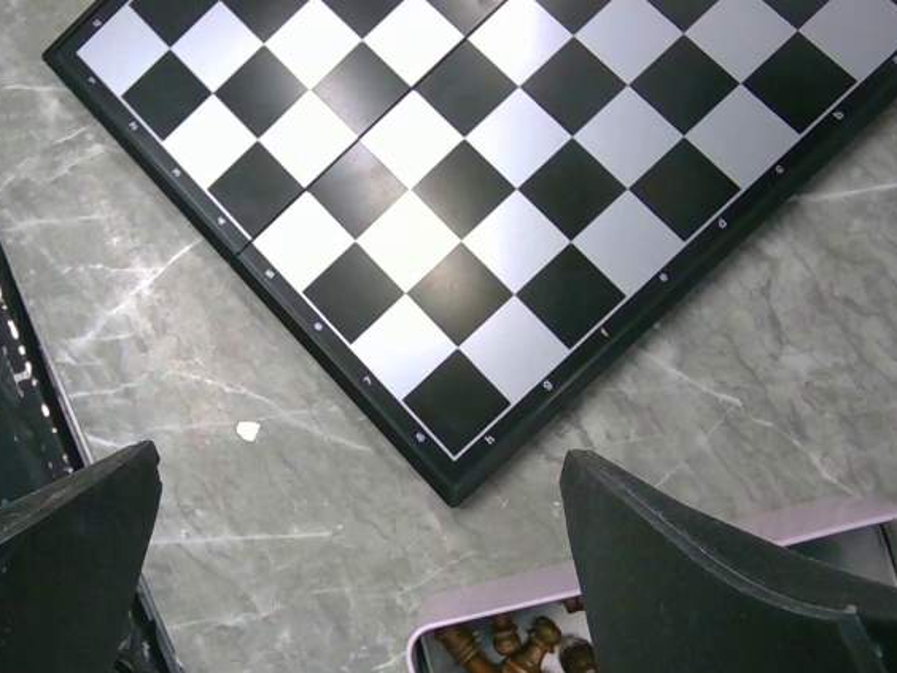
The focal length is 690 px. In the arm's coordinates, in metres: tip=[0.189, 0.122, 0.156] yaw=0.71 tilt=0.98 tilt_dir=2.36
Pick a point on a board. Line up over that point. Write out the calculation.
Board: at (471, 174)
Where the gripper would land: (414, 459)
Offset right in the image ≈ 0.025 m
Offset up in the image ≈ 0.118 m
Image right, in the arm's axes = (cos(yaw), sin(yaw)) = (cos(0.71), sin(0.71)) = (0.758, 0.652)
Image up, in the arm's axes = (-sin(yaw), cos(yaw)) = (-0.652, 0.758)
Move = offset right * image right + offset up * image up = 0.025 * (0.758, 0.652) + 0.118 * (-0.652, 0.758) = (-0.058, 0.106) m
Target = tip + move = (0.189, 0.122) + (-0.058, 0.106) = (0.131, 0.228) m
Length of the move = sqrt((-0.058)^2 + 0.106^2) = 0.121 m
Already lined up (within 0.02 m)? 0.121 >= 0.02, so no
